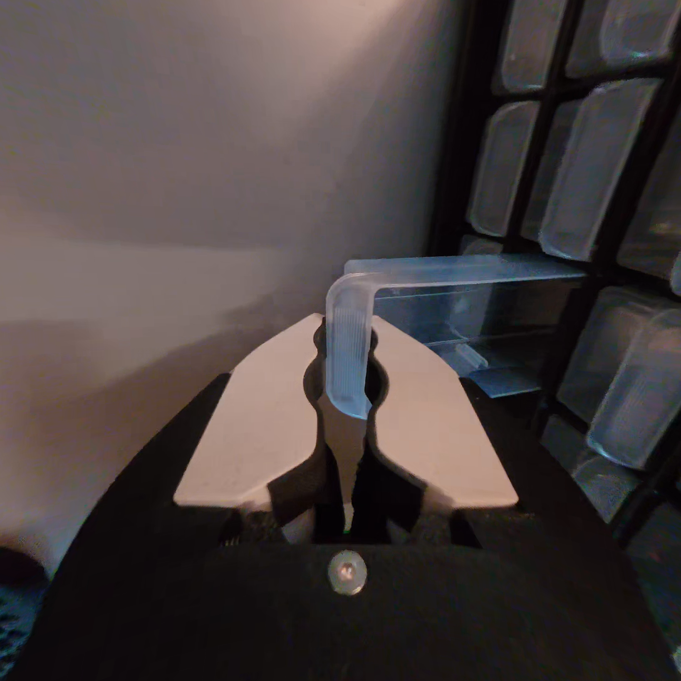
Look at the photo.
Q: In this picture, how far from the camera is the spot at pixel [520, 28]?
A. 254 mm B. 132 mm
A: B
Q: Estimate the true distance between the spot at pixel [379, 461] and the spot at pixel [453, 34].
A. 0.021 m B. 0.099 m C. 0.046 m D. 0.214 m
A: D
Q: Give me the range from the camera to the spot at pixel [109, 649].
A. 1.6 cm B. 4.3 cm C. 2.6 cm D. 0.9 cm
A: B
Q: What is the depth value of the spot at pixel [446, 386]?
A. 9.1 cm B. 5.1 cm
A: A
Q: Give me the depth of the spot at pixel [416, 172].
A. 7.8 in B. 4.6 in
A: A
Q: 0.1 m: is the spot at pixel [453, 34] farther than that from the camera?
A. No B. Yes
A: B
